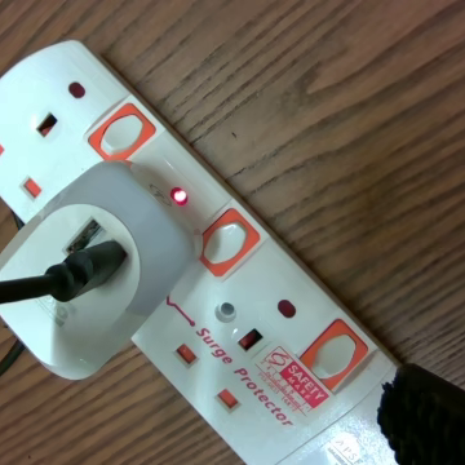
The gripper's remaining advance to be level with the white adapter near (74,331) is 3 cm.
With respect to the gripper tips, the lateral displacement of the white adapter near (74,331) is 3 cm to the left.
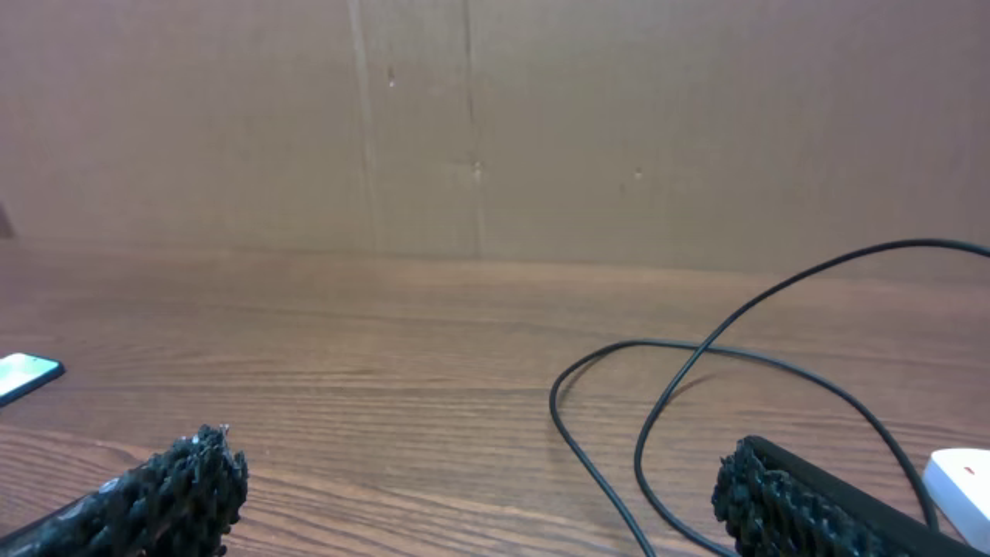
The gripper's remaining advance to be level with the white adapter is 14 cm.
With respect to the gripper tips, the lateral displacement of the white adapter is 26 cm to the right.
